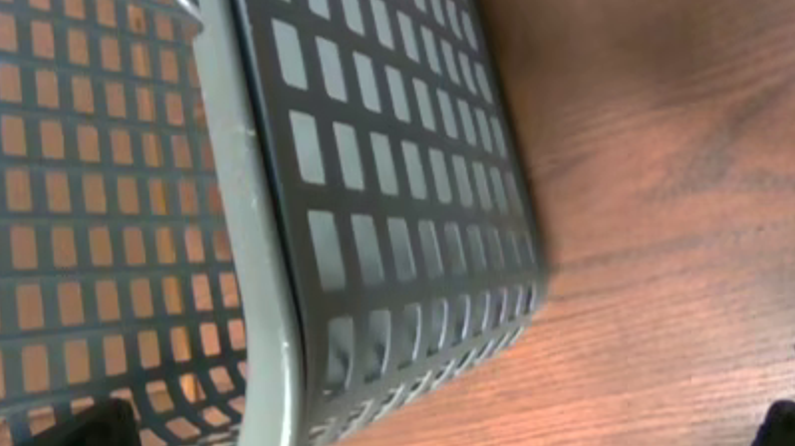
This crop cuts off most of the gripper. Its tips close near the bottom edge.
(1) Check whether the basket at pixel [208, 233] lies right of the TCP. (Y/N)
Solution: N
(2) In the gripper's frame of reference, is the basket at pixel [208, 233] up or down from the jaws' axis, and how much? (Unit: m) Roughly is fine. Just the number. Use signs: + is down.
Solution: 0.16
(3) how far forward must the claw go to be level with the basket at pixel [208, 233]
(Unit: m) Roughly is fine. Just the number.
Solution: 0.35
